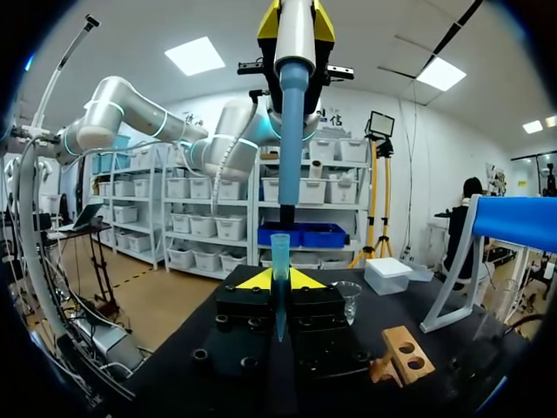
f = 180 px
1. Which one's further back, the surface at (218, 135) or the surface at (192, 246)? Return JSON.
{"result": "surface at (192, 246)"}
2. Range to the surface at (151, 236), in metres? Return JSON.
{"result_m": 1.92}
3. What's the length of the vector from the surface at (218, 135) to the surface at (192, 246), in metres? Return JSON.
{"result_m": 2.24}
